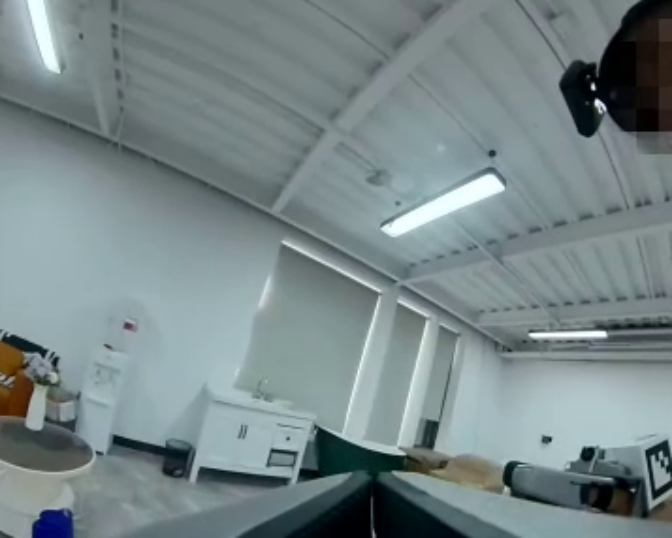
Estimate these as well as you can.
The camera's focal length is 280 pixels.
How far back is the spot at pixel x=437, y=348 relative to the spot at pixel x=181, y=251, as seen by the camera?
About 1.69 m.
Report the depth value at the spot at pixel x=132, y=459.
Around 1.84 m.
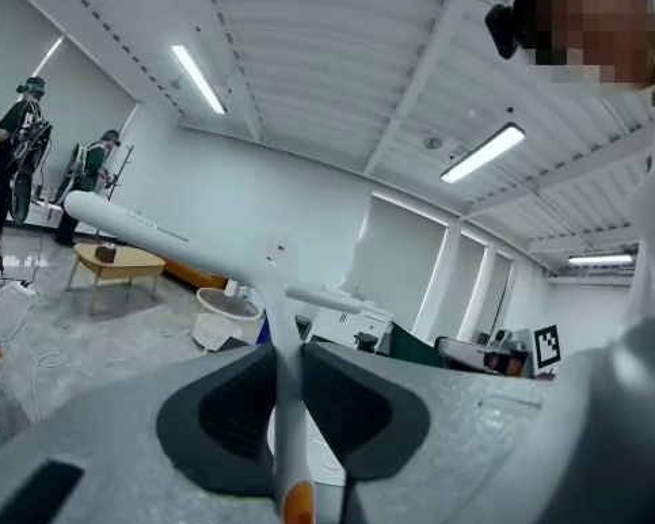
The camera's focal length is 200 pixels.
Report the depth value at the spot at pixel x=147, y=281.
Around 2.10 m.
